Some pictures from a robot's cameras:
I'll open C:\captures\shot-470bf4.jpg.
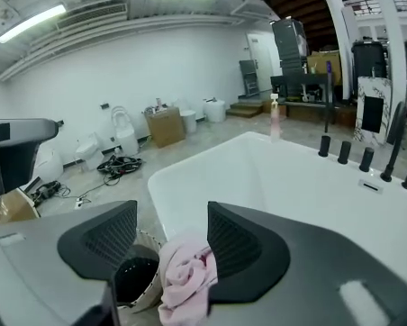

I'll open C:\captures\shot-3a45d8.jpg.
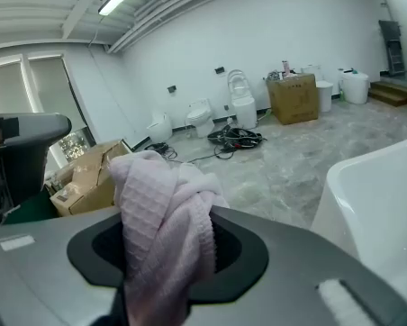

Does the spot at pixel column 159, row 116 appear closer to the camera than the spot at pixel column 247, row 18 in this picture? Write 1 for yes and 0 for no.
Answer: 0
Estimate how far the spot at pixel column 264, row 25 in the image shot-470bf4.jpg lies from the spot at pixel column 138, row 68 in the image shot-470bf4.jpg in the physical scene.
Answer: Straight-line distance, the spot at pixel column 138, row 68 in the image shot-470bf4.jpg to the spot at pixel column 264, row 25 in the image shot-470bf4.jpg: 4.94m.
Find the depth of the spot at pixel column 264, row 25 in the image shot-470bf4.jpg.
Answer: Relative to the camera, the spot at pixel column 264, row 25 in the image shot-470bf4.jpg sits at a depth of 3.38m.
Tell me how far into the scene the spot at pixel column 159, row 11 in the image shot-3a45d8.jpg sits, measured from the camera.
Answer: The camera depth at the spot at pixel column 159, row 11 in the image shot-3a45d8.jpg is 1.36m.
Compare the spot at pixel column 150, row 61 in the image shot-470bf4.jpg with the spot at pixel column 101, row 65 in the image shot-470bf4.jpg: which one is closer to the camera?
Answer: For the spot at pixel column 150, row 61 in the image shot-470bf4.jpg versus the spot at pixel column 101, row 65 in the image shot-470bf4.jpg, closer to the camera is the spot at pixel column 101, row 65 in the image shot-470bf4.jpg.
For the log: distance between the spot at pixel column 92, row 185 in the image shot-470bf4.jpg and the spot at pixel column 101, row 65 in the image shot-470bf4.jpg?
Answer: As the crow flies, the spot at pixel column 92, row 185 in the image shot-470bf4.jpg to the spot at pixel column 101, row 65 in the image shot-470bf4.jpg is 2.35m.
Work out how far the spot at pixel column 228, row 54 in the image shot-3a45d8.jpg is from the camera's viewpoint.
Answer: The spot at pixel column 228, row 54 in the image shot-3a45d8.jpg has a depth from the camera of 2.05m.
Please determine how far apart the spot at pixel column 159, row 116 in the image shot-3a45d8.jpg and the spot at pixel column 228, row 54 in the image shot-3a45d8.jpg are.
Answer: Measured in 3D, the distance from the spot at pixel column 159, row 116 in the image shot-3a45d8.jpg to the spot at pixel column 228, row 54 in the image shot-3a45d8.jpg is 1.93m.
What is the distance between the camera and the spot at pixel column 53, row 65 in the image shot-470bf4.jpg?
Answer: The spot at pixel column 53, row 65 in the image shot-470bf4.jpg sits 1.19m from the camera.
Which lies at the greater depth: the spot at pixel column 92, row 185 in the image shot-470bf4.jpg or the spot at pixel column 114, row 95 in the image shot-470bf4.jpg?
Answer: Of the two, the spot at pixel column 92, row 185 in the image shot-470bf4.jpg and the spot at pixel column 114, row 95 in the image shot-470bf4.jpg, the farther is the spot at pixel column 114, row 95 in the image shot-470bf4.jpg.
